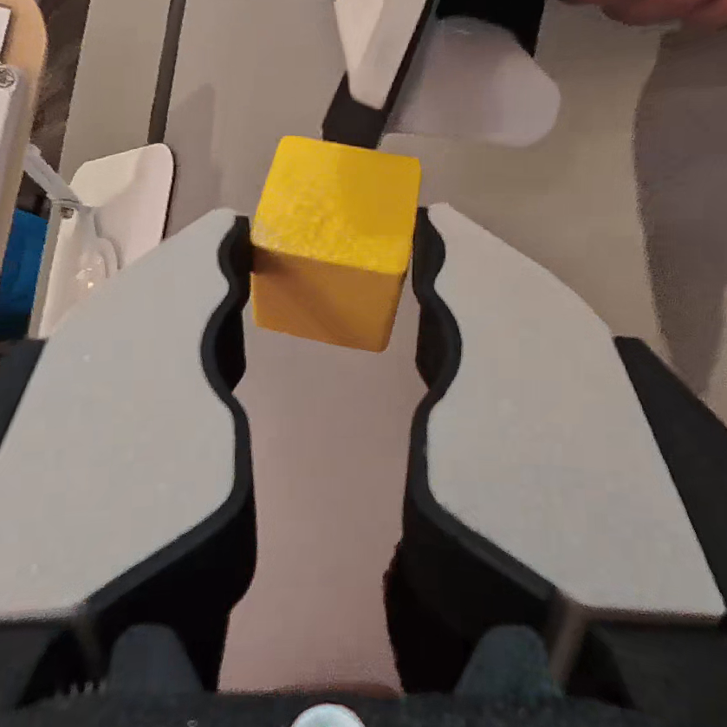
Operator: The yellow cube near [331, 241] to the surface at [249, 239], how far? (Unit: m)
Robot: 0.015 m
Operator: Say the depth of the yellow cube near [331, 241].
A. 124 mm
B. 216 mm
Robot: A
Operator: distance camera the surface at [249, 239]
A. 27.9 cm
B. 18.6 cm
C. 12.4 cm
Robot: C
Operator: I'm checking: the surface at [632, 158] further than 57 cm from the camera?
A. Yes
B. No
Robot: B
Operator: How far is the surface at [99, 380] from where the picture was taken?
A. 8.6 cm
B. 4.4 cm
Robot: A
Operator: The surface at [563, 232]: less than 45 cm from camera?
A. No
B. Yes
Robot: B
